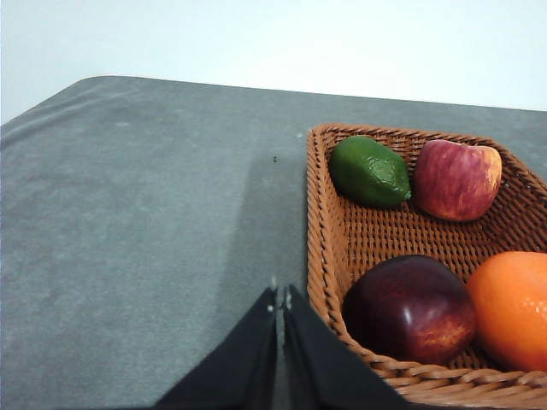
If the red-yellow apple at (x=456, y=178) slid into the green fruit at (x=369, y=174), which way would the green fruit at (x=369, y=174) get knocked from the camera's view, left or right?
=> left
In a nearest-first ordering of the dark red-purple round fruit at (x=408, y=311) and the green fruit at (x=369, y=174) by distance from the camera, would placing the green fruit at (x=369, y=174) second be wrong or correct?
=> correct
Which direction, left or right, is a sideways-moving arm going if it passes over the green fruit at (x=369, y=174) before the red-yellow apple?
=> right
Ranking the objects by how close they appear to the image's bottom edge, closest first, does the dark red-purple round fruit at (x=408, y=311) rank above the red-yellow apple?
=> yes
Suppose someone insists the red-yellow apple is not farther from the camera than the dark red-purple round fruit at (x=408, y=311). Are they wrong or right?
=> wrong
